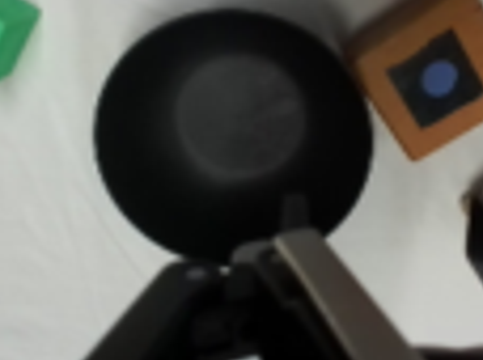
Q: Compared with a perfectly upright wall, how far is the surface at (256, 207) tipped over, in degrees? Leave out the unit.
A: 45
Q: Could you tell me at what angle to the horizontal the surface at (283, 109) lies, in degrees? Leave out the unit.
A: 0
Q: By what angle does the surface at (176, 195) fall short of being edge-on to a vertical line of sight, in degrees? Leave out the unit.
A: 32
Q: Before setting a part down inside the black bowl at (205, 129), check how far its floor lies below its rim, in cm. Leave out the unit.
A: 6
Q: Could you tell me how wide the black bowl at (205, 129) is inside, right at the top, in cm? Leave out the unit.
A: 17
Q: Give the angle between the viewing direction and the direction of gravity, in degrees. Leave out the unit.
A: 25
